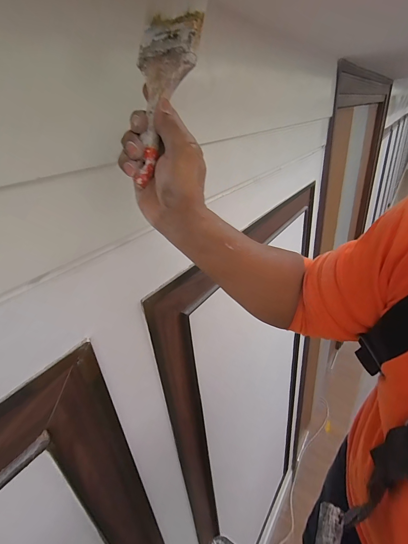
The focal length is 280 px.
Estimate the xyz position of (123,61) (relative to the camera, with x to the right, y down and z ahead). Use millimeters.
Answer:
(-115, -303, 401)

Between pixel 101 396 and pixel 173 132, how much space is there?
15.34 inches

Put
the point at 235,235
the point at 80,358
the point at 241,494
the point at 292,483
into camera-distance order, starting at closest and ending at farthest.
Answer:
1. the point at 235,235
2. the point at 80,358
3. the point at 241,494
4. the point at 292,483

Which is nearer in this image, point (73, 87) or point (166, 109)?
point (166, 109)

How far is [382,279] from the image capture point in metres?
0.247

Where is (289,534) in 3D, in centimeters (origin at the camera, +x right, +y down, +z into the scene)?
(59.6, 181.4, 197.8)

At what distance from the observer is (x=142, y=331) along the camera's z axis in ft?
1.631

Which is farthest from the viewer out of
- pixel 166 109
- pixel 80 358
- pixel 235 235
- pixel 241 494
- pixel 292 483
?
pixel 292 483

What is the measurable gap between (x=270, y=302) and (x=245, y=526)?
45.60 inches

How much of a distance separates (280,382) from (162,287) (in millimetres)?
1077

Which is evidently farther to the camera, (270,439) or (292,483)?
(292,483)

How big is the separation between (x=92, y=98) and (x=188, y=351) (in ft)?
1.665

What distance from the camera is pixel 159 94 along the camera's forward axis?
0.939ft

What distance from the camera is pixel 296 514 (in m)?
2.095

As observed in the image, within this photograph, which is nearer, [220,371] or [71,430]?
[71,430]

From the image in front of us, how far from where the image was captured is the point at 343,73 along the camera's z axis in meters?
1.059

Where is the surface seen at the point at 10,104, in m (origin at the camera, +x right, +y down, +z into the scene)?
(-0.292, -0.254, 0.433)

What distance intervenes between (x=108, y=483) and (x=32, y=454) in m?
0.206

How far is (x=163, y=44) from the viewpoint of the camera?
0.280 metres

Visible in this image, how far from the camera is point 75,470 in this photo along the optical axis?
443mm

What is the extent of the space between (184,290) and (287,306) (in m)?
0.241

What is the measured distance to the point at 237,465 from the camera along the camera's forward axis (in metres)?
1.168

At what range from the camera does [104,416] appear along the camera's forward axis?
46.0cm
